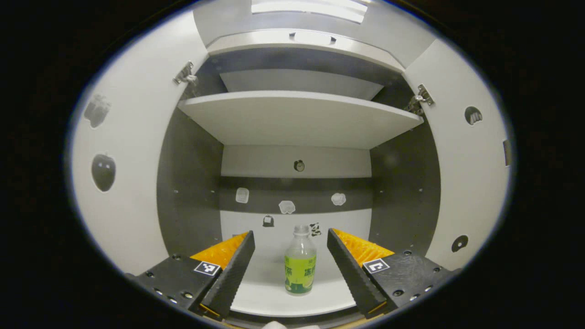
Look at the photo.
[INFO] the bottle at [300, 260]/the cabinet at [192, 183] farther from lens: The cabinet
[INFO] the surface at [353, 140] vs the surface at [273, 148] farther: The surface at [273, 148]
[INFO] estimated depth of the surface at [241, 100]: 18.4 centimetres
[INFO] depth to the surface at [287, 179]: 43.4 centimetres
